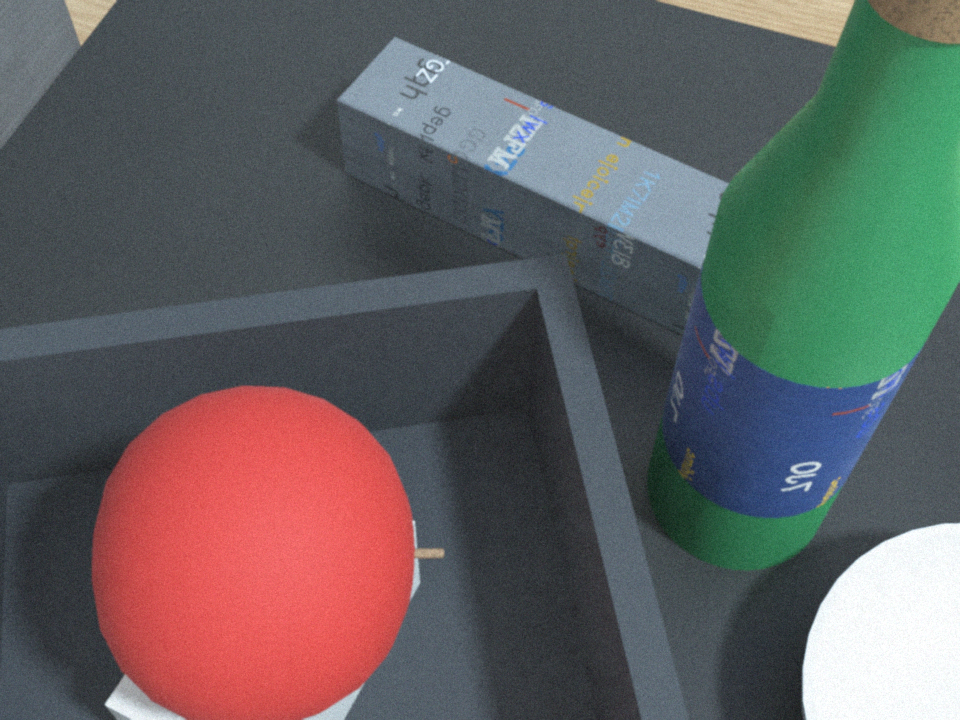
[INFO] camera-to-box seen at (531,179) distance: 43.4 cm
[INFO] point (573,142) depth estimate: 44.4 cm
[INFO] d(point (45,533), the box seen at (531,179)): 20.3 cm
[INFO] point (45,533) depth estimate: 40.3 cm
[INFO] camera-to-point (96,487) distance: 41.2 cm
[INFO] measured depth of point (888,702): 37.4 cm
